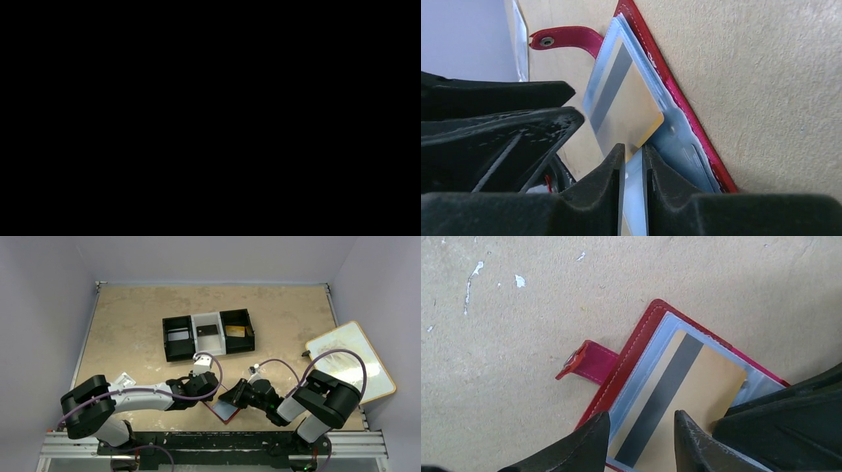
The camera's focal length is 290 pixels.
The forward distance from the fingertips along the approach axis to the tan card at (708, 392) is 2.5 cm.
The forward distance from the fingertips along the approach axis to the card holder at (610, 383) is 2.6 cm.
For alignment with the tan card at (708, 392), the direction of travel is right.
The off-center distance of the card holder at (610, 383) from the gripper centerline is 1.9 cm to the left.
